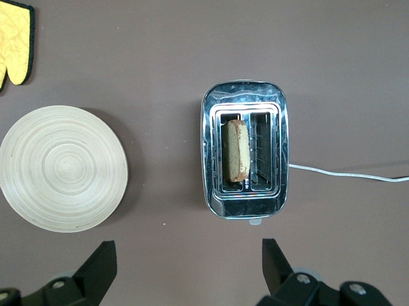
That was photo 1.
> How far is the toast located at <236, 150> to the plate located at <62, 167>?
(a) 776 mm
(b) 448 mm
(b) 448 mm
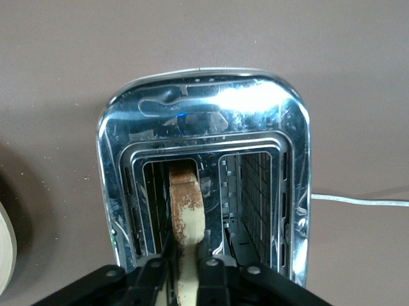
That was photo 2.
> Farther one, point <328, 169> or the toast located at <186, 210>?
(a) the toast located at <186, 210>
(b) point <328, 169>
(b) point <328, 169>
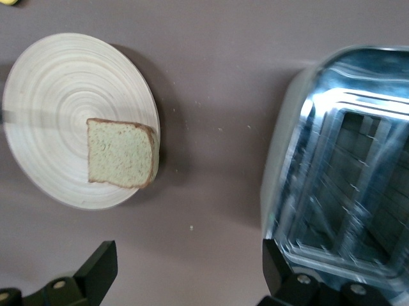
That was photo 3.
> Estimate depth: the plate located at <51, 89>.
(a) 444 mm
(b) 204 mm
(a) 444 mm
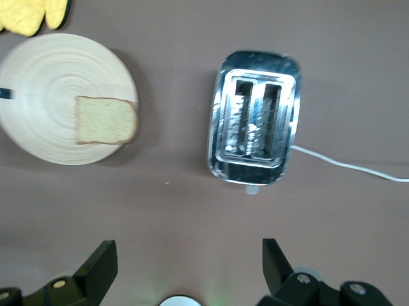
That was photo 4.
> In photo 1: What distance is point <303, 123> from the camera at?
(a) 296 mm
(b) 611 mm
(b) 611 mm
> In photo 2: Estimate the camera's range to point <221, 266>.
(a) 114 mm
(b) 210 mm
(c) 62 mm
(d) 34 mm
(a) 114 mm
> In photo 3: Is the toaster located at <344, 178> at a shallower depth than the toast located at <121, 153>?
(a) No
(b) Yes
(b) Yes
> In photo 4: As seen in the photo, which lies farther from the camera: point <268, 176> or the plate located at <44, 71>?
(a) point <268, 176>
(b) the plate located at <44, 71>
(b) the plate located at <44, 71>
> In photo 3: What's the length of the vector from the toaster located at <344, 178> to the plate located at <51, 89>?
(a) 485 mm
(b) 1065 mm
(a) 485 mm
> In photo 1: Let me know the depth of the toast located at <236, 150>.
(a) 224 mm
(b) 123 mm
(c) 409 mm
(c) 409 mm
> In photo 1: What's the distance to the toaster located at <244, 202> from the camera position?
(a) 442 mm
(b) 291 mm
(a) 442 mm
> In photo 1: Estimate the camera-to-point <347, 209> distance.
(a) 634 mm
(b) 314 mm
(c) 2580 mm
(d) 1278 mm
(a) 634 mm
